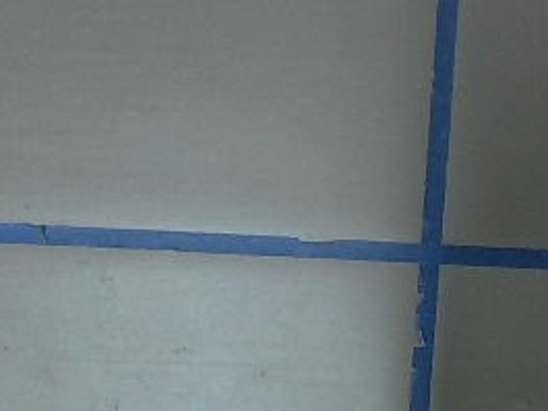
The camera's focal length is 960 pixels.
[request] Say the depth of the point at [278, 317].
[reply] The depth is 47.1 cm.
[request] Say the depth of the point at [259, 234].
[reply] The depth is 46.9 cm.
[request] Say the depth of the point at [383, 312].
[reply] The depth is 46.5 cm.
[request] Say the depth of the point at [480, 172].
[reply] The depth is 45.6 cm.
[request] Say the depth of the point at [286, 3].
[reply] The depth is 46.0 cm.
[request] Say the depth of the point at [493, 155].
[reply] The depth is 45.5 cm.
